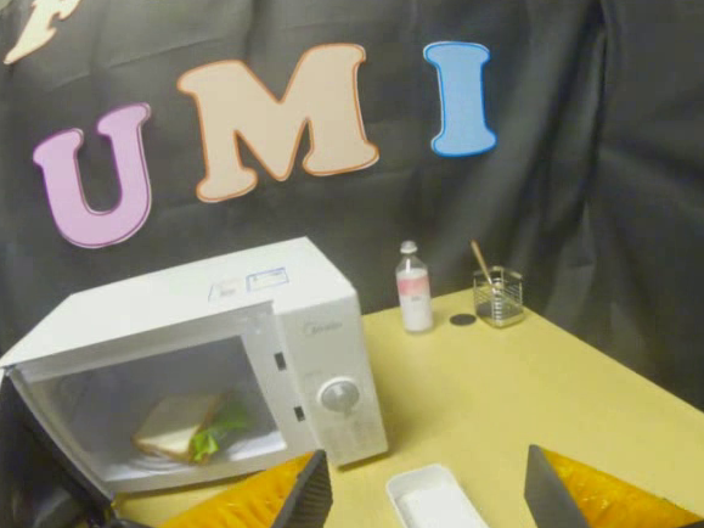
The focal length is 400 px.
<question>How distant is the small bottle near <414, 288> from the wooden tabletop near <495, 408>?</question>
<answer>About 30.4 cm</answer>
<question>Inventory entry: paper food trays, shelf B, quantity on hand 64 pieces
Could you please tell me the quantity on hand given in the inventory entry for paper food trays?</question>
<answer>The inventory entry lists 64 pieces on hand.</answer>
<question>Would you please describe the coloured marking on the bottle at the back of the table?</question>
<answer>The bottle has a pink band around it.</answer>
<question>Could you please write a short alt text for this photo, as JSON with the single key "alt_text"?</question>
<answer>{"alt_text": "A white microwave with a sandwich inside, on a yellow table in front of a dark backdrop with large letters."}</answer>
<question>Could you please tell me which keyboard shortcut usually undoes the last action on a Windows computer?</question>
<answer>Ctrl+Z</answer>
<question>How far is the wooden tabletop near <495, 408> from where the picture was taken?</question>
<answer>About 47.4 cm</answer>
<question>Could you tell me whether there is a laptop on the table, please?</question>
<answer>No, there is no laptop on the table.</answer>
